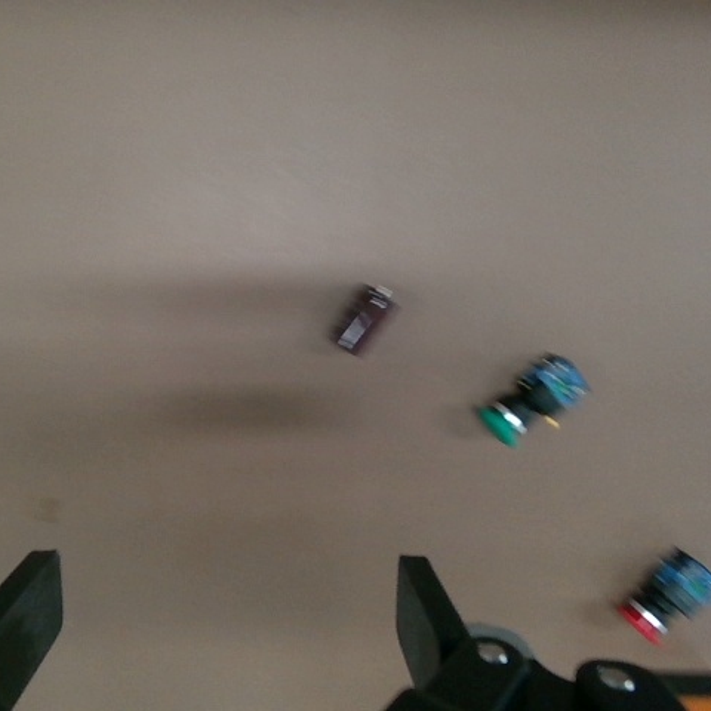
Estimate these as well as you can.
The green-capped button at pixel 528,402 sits 45.7 cm from the camera.
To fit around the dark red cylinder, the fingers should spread 3.0 cm.
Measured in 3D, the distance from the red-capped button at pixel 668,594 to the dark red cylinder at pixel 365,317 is 35.8 cm.
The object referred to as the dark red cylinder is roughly 5.7 cm long.
